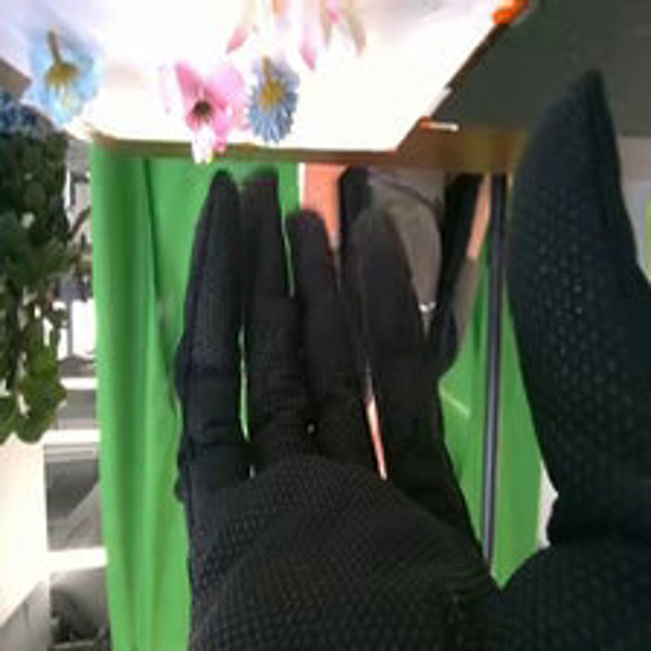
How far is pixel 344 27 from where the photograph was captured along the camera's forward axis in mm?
178

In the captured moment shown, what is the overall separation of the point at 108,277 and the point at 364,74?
1.342 m

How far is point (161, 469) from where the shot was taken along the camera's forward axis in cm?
130.6

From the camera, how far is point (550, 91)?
0.768ft

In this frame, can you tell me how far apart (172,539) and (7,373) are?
6.929 ft

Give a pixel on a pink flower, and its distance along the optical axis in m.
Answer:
(207, 100), 0.236 m

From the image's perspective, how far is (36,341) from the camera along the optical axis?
2579 millimetres

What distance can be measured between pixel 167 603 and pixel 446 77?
153.2cm

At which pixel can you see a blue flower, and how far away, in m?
(271,100), 0.212 m

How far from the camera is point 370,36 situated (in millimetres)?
185

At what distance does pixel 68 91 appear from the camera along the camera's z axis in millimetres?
191

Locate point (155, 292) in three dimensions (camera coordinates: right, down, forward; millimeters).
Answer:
(-676, -69, 1277)

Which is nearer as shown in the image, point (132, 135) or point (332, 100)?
point (332, 100)

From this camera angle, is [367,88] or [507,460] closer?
[367,88]

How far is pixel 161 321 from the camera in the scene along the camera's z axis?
1.283 m

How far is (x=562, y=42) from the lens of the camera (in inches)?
7.38

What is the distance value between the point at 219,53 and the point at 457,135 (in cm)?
21.6

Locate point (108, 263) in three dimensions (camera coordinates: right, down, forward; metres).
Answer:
(-0.838, -0.129, 1.243)

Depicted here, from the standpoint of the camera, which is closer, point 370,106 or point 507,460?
point 370,106
